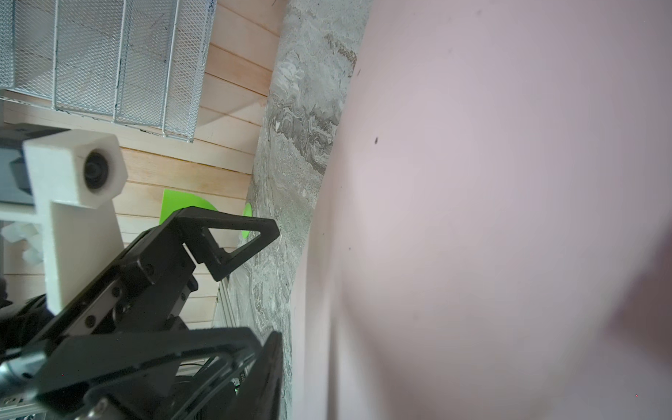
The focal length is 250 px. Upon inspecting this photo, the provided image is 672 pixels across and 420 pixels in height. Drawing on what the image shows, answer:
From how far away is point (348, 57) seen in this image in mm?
281

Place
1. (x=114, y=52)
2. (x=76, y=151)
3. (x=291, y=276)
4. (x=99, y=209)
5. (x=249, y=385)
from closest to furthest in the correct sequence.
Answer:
(x=249, y=385) < (x=76, y=151) < (x=99, y=209) < (x=291, y=276) < (x=114, y=52)

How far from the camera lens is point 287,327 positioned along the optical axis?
0.326 metres

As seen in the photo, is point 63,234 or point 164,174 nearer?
point 63,234

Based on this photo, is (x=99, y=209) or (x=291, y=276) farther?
(x=291, y=276)

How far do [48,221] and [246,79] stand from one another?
1.748 feet

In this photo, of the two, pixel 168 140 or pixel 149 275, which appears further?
pixel 168 140

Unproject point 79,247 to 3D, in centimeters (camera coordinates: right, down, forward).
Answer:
(-13.9, 1.9, 12.0)

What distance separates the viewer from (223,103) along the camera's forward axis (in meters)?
0.535

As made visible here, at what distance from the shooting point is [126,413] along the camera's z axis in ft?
0.340

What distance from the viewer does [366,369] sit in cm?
7.5

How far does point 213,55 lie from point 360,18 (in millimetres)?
383

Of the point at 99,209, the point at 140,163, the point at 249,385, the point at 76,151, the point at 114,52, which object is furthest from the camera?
the point at 140,163

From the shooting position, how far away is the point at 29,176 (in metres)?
0.096

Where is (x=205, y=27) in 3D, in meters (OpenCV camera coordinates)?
(-0.222, -0.291, 0.392)

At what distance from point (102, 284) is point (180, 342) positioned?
0.082m

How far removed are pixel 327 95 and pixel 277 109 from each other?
0.174m

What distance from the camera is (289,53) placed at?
0.433 m

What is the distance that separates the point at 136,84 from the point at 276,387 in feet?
1.771

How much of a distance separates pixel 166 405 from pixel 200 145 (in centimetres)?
53.5

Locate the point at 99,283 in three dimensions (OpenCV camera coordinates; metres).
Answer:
(-0.140, 0.041, 0.133)

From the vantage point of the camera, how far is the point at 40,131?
0.103m

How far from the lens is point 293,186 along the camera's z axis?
358mm
